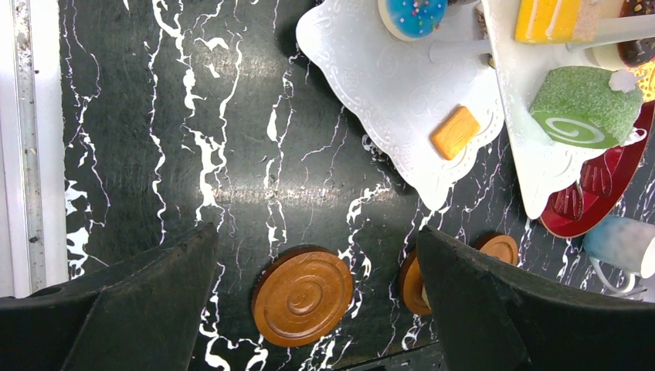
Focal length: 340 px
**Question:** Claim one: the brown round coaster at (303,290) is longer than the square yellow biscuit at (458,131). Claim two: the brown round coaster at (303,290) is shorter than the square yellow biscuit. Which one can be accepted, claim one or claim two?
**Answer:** claim one

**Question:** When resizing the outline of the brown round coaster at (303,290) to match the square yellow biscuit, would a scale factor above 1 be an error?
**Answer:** yes

